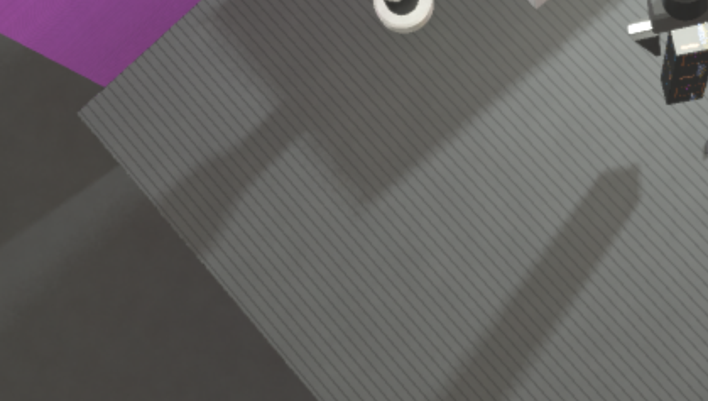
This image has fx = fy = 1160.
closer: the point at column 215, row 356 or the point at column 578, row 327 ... The point at column 578, row 327.
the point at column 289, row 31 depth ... 1.65 metres.
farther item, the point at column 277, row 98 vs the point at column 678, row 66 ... The point at column 277, row 98.
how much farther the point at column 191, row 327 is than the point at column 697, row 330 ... 0.96 metres.
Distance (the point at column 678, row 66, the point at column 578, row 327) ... 0.39 metres.
